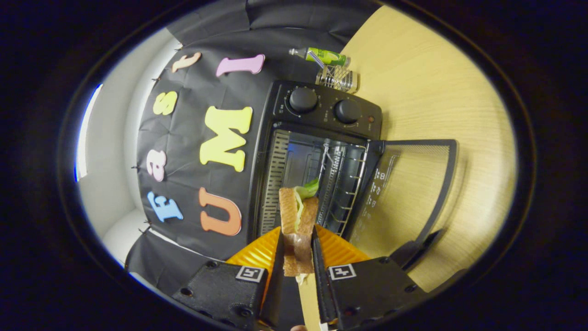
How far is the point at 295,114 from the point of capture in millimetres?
161

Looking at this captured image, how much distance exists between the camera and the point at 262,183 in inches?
6.87

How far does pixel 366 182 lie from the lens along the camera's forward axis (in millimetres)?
192

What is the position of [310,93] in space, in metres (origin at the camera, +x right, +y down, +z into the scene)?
(0.015, -0.105, 0.153)

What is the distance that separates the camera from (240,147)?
0.720 m

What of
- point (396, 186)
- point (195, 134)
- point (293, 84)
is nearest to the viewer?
point (293, 84)

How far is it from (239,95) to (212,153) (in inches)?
15.57

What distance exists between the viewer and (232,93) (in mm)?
656

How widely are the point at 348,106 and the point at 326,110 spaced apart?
28mm

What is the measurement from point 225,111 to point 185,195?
2.139ft

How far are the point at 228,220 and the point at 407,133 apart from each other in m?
0.908

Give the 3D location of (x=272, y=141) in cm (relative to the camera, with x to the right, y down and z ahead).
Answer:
(-2.9, -3.9, 16.6)

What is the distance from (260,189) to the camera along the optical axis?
0.175m

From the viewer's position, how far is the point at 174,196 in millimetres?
770

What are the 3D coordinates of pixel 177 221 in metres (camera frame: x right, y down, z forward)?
(-0.890, 0.421, 0.787)

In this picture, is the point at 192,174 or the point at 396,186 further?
the point at 192,174

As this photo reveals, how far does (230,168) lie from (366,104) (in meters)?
0.729

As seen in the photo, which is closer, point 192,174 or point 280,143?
point 280,143

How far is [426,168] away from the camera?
0.429 feet

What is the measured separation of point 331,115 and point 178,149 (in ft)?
3.230

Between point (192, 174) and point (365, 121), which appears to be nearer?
point (365, 121)

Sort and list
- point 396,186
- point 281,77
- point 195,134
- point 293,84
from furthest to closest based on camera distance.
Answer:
point 195,134 → point 281,77 → point 396,186 → point 293,84

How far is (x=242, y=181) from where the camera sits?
74.2cm
